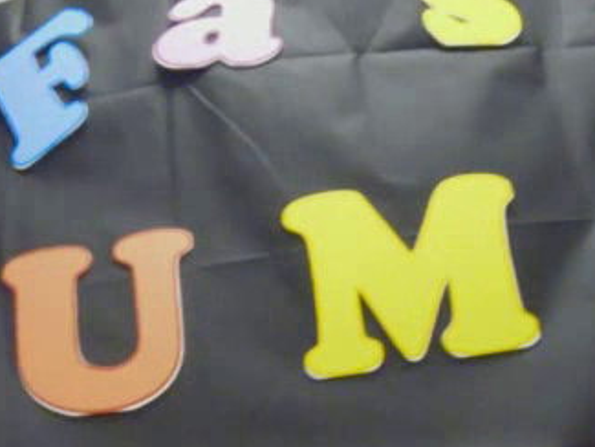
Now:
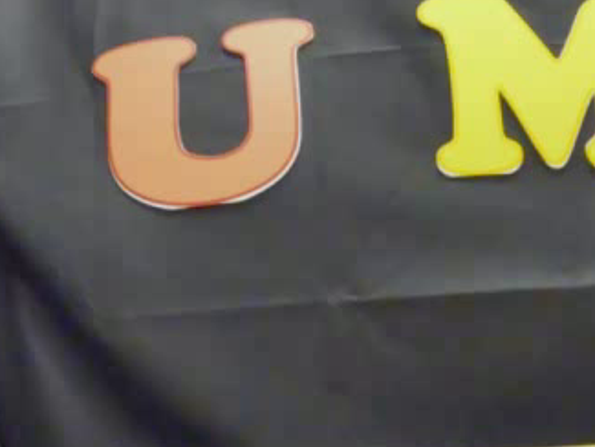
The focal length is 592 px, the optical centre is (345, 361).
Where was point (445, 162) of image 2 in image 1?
[312, 366]
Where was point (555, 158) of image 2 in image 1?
[413, 351]
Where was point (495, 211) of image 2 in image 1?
[362, 405]
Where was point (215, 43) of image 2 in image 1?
[107, 253]
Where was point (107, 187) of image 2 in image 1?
[18, 392]
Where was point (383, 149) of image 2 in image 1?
[257, 356]
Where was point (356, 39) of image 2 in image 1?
[230, 246]
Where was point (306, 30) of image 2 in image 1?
[186, 240]
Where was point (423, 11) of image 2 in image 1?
[288, 216]
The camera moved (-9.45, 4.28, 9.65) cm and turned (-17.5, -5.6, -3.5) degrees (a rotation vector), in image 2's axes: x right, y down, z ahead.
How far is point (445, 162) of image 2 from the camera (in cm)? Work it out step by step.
In image 1: (312, 366)
Lens distortion: too large to triangulate
Depth ≈ 73.5 cm
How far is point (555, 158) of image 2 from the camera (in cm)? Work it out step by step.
In image 1: (413, 351)
Lens distortion: too large to triangulate
Depth ≈ 72.2 cm
